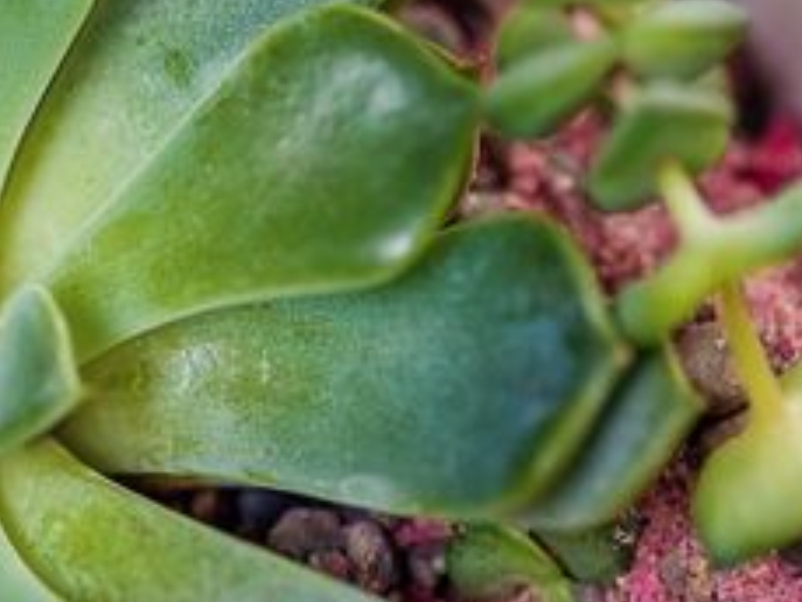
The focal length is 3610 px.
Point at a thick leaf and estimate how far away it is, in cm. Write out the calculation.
Location: (376, 379)
Opposite edges: (68, 435), (614, 344)
Span in the image = sqrt((614 - 68)^2 + (435 - 344)^2) = 554 px
Actual span ≈ 3.3 cm
Depth = focal length * actual span / span in the image = 3610 * 3.3 / 554 = 21.5 cm
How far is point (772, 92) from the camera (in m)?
0.256
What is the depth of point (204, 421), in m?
0.227
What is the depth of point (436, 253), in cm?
21.4
